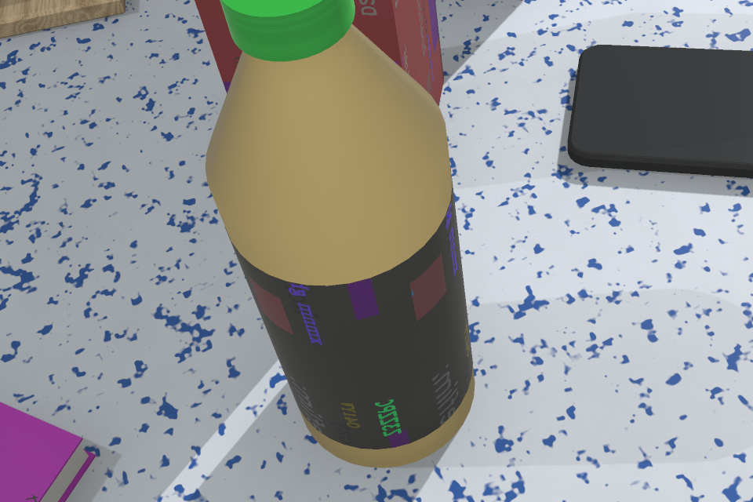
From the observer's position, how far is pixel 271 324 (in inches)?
12.02

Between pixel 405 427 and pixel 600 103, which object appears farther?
pixel 600 103

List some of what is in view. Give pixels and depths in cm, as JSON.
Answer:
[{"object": "bottle", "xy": [345, 229], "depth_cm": 25.3}]

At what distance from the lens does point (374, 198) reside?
0.25 metres

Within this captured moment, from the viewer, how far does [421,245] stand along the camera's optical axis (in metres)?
0.27

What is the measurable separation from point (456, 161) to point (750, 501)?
184 millimetres

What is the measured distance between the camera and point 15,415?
0.38m

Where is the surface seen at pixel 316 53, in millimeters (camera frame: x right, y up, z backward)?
(-14, 45, -231)

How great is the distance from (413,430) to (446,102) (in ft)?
0.58

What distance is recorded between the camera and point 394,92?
0.25 m

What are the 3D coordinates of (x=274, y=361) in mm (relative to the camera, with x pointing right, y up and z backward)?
(-40, -43, -392)

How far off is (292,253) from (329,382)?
2.64 inches

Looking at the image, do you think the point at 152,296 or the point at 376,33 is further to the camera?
the point at 152,296

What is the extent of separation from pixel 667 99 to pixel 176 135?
22.2 cm

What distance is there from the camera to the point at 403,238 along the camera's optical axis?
0.867 ft

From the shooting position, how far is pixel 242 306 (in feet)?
1.34

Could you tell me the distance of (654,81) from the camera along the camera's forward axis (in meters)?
0.44
